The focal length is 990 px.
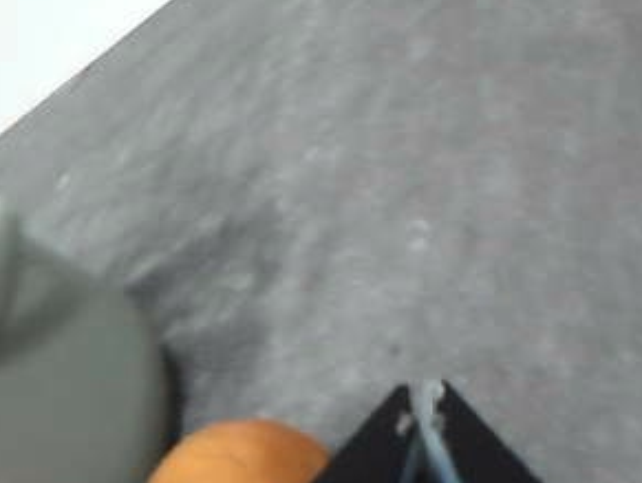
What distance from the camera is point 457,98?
426mm

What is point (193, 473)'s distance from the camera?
11.15 inches

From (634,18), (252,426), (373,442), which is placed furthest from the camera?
(634,18)

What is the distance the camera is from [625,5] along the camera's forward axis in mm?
376

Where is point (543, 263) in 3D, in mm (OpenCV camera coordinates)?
(74, 7, 324)

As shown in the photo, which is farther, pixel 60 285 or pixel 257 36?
pixel 257 36

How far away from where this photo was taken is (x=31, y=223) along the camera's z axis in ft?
2.452

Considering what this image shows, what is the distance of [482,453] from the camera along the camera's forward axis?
4.13 inches

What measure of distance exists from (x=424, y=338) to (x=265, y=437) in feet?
0.245

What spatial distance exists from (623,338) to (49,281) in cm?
22.4

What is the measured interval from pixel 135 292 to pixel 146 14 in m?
0.422

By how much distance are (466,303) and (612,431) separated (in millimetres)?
87

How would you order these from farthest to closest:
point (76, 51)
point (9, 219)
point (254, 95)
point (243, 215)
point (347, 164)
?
point (76, 51) > point (254, 95) > point (243, 215) > point (347, 164) > point (9, 219)

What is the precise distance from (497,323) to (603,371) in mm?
51

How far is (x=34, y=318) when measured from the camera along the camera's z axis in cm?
37.2

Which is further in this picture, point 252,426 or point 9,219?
point 9,219

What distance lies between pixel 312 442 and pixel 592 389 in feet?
0.288

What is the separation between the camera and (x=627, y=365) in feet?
0.899

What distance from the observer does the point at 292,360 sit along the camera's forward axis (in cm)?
39.8

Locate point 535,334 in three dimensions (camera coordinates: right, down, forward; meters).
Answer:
(0.067, 0.029, 0.308)

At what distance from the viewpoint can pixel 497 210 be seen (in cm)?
35.9

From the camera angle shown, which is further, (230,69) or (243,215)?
(230,69)

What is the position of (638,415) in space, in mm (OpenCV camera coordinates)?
(85, 47, 262)
